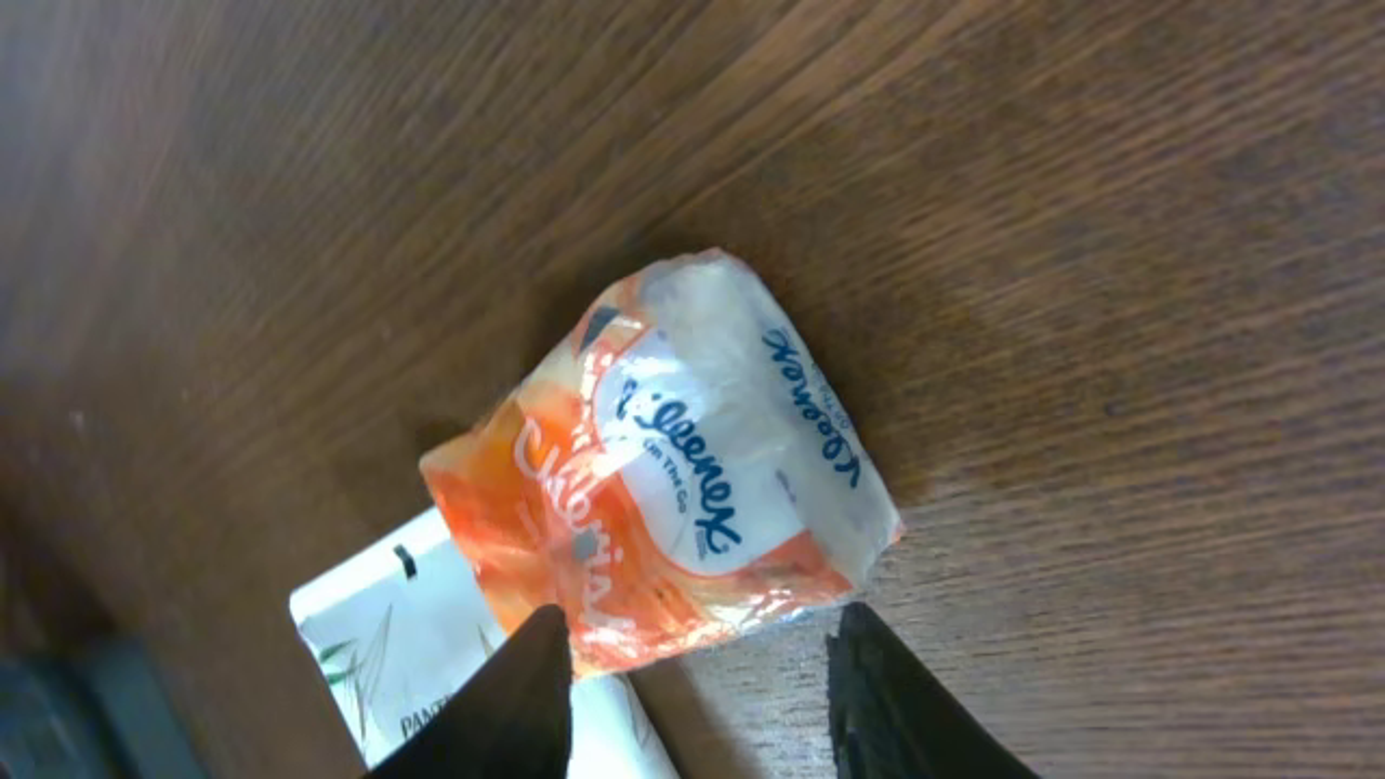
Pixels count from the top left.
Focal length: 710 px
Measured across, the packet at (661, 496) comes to 2.0 inches.
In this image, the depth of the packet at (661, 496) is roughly 4.0 inches.
